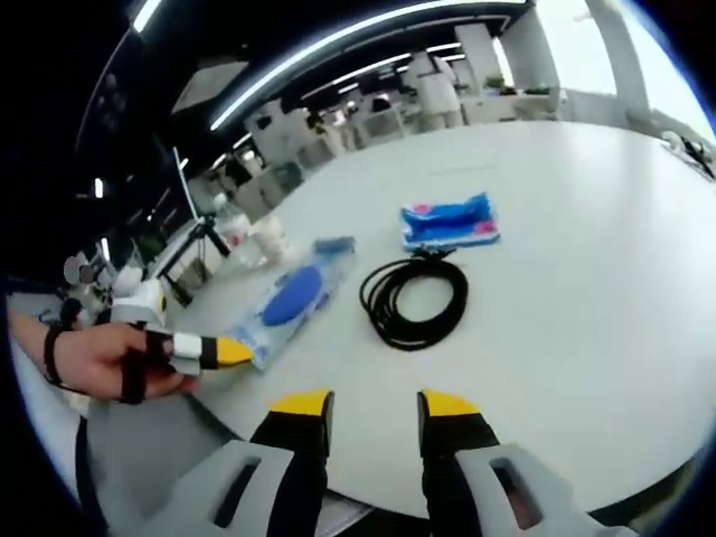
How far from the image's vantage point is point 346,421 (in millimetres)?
171

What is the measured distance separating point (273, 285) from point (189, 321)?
0.292 m

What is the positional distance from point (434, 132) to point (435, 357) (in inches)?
40.19

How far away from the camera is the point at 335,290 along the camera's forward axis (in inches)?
12.11

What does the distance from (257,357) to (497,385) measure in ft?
0.820

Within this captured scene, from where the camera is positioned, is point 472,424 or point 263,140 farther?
point 263,140

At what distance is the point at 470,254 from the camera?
0.260 metres

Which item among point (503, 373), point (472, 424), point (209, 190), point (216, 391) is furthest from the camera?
point (209, 190)

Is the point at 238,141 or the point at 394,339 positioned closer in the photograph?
the point at 394,339

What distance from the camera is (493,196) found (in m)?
0.332

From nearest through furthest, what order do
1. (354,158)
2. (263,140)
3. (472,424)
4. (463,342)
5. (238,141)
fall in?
(472,424) → (463,342) → (354,158) → (263,140) → (238,141)

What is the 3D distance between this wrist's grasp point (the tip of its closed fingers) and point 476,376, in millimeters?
81

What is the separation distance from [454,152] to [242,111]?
14.884 ft

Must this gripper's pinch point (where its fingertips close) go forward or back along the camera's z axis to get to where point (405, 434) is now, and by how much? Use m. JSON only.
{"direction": "forward", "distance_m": 0.019}

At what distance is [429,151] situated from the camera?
65.1 centimetres

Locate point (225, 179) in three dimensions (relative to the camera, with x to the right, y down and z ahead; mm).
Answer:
(-2790, -1933, 3693)

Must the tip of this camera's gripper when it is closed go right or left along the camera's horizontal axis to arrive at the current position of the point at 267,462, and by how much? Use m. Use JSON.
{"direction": "left", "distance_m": 0.039}

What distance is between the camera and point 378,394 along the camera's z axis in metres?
0.181

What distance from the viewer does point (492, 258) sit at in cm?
24.0

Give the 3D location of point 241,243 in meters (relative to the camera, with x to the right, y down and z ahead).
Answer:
(-0.259, -0.072, 0.426)

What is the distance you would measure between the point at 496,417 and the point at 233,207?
52.1 cm

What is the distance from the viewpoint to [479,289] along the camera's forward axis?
0.219 metres

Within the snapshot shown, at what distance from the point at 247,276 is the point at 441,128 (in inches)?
107.85

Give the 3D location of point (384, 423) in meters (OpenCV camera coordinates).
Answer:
(0.012, 0.112, 0.160)

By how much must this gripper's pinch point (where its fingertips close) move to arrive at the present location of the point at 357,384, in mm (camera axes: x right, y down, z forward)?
(-22, 38, 68)

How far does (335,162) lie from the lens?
1.072m
